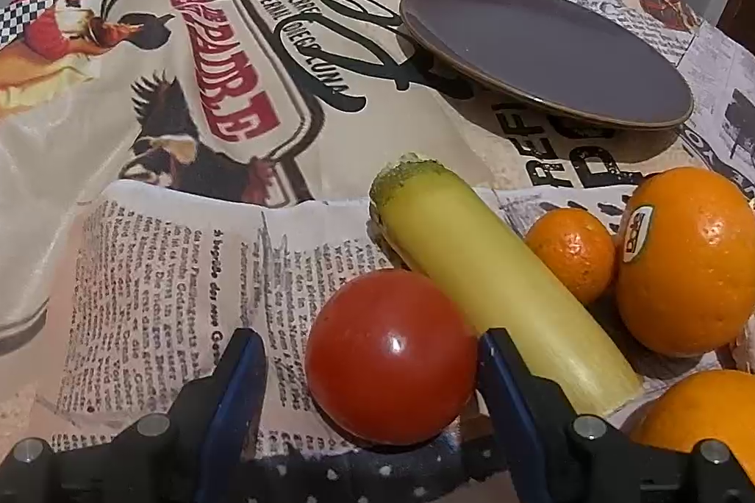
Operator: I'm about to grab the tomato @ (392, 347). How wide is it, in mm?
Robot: 44
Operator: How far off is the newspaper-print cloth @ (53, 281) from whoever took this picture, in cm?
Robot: 15.2
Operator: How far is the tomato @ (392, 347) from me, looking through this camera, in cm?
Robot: 10.3
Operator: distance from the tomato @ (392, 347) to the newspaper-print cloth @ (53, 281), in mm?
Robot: 145
